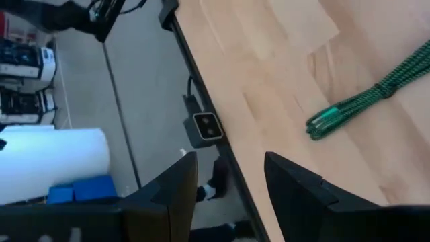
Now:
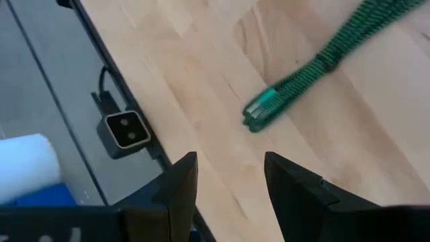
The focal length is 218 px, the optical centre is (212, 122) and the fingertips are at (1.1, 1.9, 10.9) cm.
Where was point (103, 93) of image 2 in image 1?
[190, 97]
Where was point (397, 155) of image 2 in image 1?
out of view
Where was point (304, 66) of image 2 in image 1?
[364, 92]
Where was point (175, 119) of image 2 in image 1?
[245, 123]
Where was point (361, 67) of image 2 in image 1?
[415, 97]
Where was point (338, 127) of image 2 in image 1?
[390, 143]
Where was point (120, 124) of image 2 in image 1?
[202, 122]
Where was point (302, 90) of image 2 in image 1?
[360, 110]
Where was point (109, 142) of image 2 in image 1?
[194, 133]
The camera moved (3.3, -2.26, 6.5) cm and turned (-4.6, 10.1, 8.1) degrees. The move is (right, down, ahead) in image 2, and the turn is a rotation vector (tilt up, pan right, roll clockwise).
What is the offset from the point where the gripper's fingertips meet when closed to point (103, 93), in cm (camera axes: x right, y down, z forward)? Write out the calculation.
Same point in image 1: (190, 97)
Lens distortion: small
Corrected for the turn = (190, 97) rotated by (4.6, -10.1, -8.1) degrees = (145, 84)
Shift in x = 145 − 103 = 42 px
Pixels from centre = 145 − 212 = -67 px
Depth = (focal length × move right − pixels from centre × move ahead) ÷ shift = (218 × 3.3 − (-67) × 6.5) ÷ 42 = (719.4 − (-435.5)) ÷ 42 = 1154.9 ÷ 42 = 27.5 cm
Right of the camera ≈ -13.9 cm
Down from the camera ≈ -3.7 cm
From the fingertips = (right, down, depth) − fingertips = (-13.9, -3.7, 27.5) − (1.1, 1.9, 10.9) = (-15.0, -5.6, 16.6) cm
Between the fingers? no
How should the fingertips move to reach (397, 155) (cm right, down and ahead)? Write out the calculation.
Same point in image 1: out of view, so can't triangulate
Estimated depth ≈ 15.0 cm
Right of the camera ≈ 12.9 cm
Down from the camera ≈ 2.3 cm
From the fingertips = (right, down, depth) − fingertips = (12.9, 2.3, 15.0) − (1.1, 1.9, 10.9) = (11.8, 0.4, 4.1) cm
Between the fingers? no
